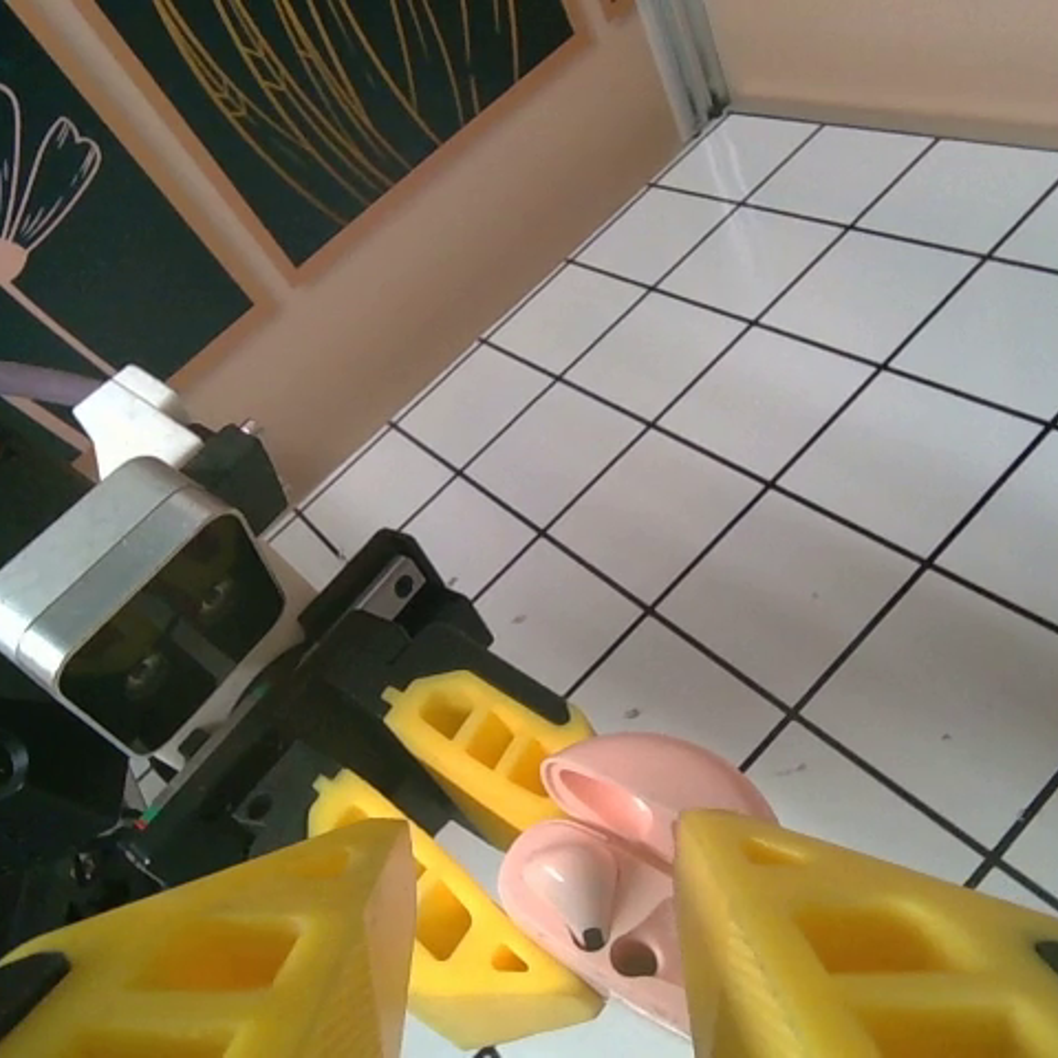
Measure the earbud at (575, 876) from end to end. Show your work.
True size ≈ 1.5 cm
Opposite edges: (551, 847), (611, 920)
Size in the image = √((611 − 551)² + (920 − 847)²) = 94 px
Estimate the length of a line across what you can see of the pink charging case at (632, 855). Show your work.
True size ≈ 4.2 cm
Opposite edges: (582, 977), (679, 741)
Size in the image = √((679 − 582)² + (977 − 741)²) = 255 px
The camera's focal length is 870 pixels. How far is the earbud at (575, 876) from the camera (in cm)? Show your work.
Distance = focal length × true size ÷ size in the image = 870 × 1.5 ÷ 94 = 13.9 cm
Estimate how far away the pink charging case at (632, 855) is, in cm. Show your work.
Distance = focal length × true size ÷ size in the image = 870 × 4.2 ÷ 255 = 14.3 cm
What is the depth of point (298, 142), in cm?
63.6
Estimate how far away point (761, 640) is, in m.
0.43
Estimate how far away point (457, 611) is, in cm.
23.2
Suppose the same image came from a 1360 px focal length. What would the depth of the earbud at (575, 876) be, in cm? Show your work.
Distance = focal length × true size ÷ size in the image = 1360 × 1.5 ÷ 94 = 21.7 cm
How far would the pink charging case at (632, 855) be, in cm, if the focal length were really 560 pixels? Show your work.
Distance = focal length × true size ÷ size in the image = 560 × 4.2 ÷ 255 = 9.2 cm
